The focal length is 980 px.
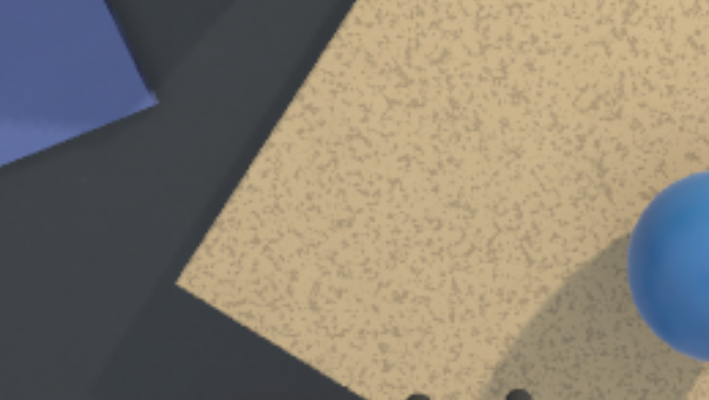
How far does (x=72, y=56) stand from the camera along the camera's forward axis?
0.250 m

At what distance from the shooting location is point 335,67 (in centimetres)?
21.8

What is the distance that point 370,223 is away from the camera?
22.6cm

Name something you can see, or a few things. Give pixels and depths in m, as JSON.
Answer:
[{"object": "box", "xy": [674, 28], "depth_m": 0.202}]

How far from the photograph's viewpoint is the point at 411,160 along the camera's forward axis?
220mm

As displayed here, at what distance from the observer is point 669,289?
182 millimetres

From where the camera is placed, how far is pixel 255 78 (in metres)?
0.247
